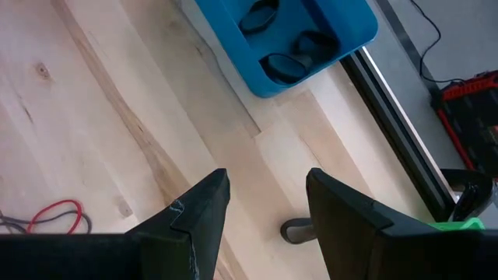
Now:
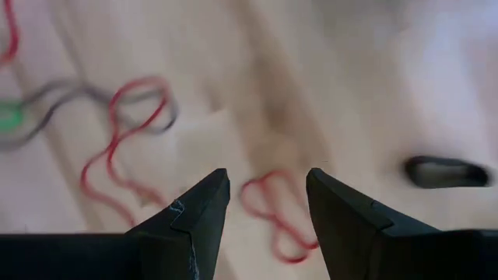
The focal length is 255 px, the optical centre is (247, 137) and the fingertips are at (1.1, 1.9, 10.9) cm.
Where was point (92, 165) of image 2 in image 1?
out of view
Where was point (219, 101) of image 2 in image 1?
[129, 208]
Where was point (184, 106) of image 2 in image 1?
[98, 217]
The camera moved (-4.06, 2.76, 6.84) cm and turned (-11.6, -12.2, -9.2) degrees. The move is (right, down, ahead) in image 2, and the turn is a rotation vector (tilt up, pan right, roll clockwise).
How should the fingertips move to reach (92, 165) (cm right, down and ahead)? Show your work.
Match in image 1: out of view, so can't triangulate
Estimated depth ~ 18.7 cm
Right of the camera = (x - centre x) * depth / focal length = (92 - 247) * 18.7 / 255 = -11.4 cm
Down from the camera = (y - centre y) * depth / focal length = (165 - 137) * 18.7 / 255 = 2.1 cm
From the fingertips = (right, down, depth) - fingertips = (-11.4, 2.1, 18.7) - (1.1, 1.9, 10.9) = (-12.5, 0.2, 7.8) cm
Would the fingertips close on that exact spot? no
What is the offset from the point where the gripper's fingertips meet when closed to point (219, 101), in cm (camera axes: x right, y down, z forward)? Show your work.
Match in image 1: (129, 208)
Lens distortion: small
With the camera's turn undone = (129, 208) rotated by (11.6, 12.2, 9.2) degrees = (187, 138)
Parallax in y = 138 - 101 = 37 px
Pixels from centre = 138 - 137 = 1 px
Depth = (focal length * move down - pixels from centre * move ahead) / parallax = (255 * 2.76 - 1 * 6.84) / 37 = (703.8 - 6.84) / 37 = 696.96 / 37 = 18.8 cm
Right of the camera = (x - centre x) * depth / focal length = (219 - 247) * 18.8 / 255 = -2.1 cm
Down from the camera = (y - centre y) * depth / focal length = (101 - 137) * 18.8 / 255 = -2.7 cm
From the fingertips = (right, down, depth) - fingertips = (-2.1, -2.7, 18.8) - (1.1, 1.9, 10.9) = (-3.2, -4.6, 7.9) cm
Would the fingertips close on that exact spot? no
